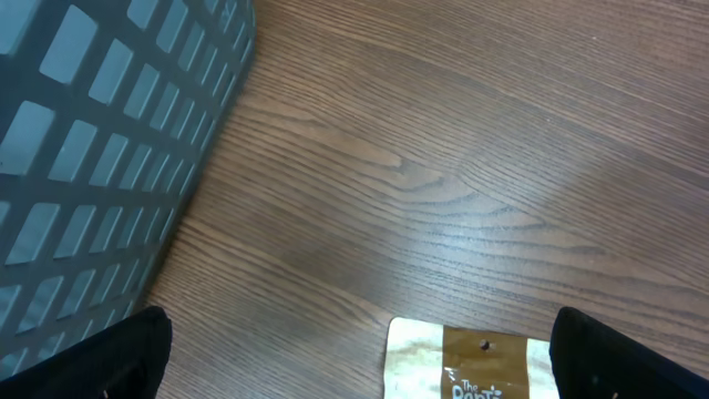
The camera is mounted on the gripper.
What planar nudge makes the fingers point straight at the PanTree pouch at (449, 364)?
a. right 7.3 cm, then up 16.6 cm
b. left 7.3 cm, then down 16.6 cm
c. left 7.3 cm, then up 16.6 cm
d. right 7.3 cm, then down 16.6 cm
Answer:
d
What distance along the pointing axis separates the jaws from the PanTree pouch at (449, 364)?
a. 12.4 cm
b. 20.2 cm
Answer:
a
